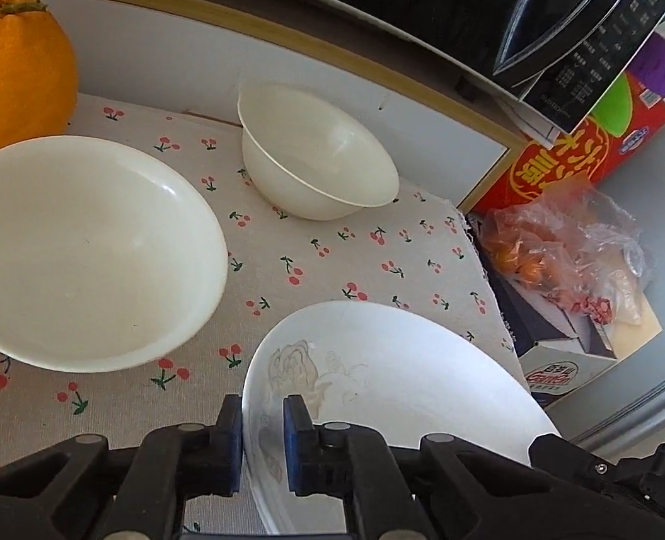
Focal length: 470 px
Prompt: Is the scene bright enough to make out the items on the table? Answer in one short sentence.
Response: Yes, the scene is lit well enough to see the items on the table clearly.

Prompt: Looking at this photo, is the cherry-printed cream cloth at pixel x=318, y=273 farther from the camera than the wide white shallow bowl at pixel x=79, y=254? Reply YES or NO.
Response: YES.

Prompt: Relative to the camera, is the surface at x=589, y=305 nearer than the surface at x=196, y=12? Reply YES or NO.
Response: NO.

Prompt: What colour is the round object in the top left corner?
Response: Orange

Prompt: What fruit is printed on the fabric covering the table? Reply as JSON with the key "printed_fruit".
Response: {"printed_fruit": "cherries"}

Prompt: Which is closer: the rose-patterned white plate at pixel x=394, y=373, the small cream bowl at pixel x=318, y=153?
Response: The rose-patterned white plate.

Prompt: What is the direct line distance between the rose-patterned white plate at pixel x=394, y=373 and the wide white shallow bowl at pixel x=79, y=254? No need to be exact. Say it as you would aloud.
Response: Six inches.

